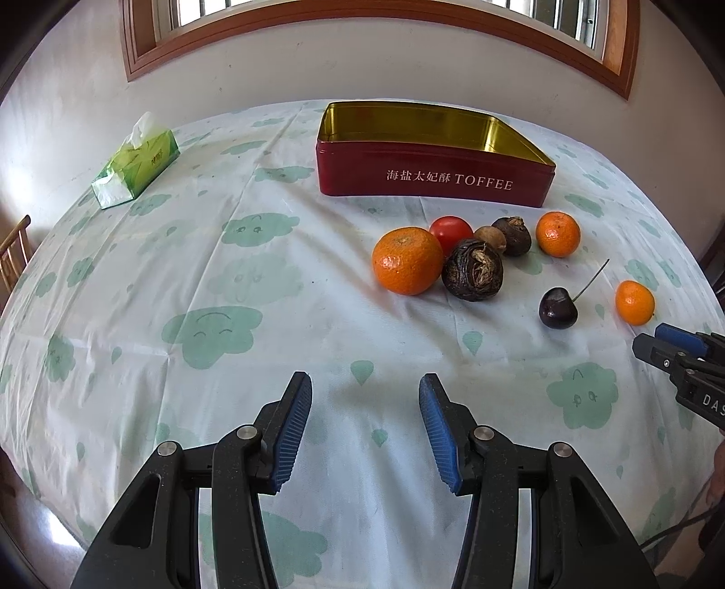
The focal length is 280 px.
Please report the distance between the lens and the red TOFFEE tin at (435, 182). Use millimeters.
The depth is 220 millimeters.
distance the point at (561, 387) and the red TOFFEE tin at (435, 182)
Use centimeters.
The distance is about 18.9 centimeters.
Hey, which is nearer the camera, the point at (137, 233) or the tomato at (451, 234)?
It looks like the tomato at (451, 234) is nearer.
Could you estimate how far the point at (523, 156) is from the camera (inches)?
The camera is 10.3 inches from the point at (523, 156).
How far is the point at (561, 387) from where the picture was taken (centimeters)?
Somewhere near 13.0 centimeters.
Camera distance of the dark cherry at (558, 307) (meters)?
Roughly 0.141 meters from the viewpoint.
